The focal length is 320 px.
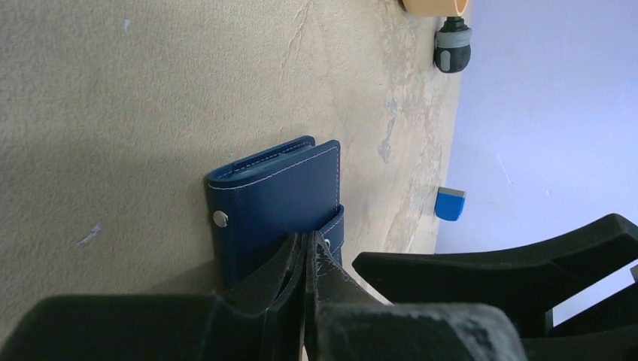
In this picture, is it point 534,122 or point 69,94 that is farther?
point 534,122

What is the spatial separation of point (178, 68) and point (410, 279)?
141 millimetres

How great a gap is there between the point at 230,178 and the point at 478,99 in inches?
22.35

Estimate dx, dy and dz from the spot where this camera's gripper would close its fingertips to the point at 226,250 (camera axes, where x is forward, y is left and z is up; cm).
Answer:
(-2.1, 3.1, -0.1)

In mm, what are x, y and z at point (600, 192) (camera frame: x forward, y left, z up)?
(511, -443, -15)

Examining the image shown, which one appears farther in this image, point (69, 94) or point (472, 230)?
point (472, 230)

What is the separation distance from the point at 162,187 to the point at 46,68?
44 mm

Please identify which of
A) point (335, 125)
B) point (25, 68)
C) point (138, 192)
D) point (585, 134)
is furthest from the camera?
point (585, 134)

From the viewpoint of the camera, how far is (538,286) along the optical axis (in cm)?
13.6

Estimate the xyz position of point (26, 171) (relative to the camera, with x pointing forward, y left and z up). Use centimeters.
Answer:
(7.5, 7.0, 0.3)

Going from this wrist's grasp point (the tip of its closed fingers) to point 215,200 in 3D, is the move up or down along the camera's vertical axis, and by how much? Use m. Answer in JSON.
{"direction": "up", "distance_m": 0.019}

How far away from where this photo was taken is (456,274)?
0.501ft

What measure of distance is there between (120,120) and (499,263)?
6.13 inches

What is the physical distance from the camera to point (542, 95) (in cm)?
52.6

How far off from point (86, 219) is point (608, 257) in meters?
0.18

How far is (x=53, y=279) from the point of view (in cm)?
8.4

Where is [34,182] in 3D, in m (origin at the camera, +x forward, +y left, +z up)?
(0.077, 0.069, 0.000)

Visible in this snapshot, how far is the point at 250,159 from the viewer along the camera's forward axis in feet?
0.45

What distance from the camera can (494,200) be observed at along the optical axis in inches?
23.31

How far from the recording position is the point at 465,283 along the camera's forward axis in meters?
0.15

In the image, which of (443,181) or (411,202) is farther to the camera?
(443,181)

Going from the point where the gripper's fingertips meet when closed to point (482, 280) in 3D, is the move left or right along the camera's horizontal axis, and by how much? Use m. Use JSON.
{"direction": "right", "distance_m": 0.081}

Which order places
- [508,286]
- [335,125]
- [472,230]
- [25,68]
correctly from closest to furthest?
[25,68] → [508,286] → [335,125] → [472,230]

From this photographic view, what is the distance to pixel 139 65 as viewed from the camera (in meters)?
0.09

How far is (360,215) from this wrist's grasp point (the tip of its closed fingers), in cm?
12.1

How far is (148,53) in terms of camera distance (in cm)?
9.5
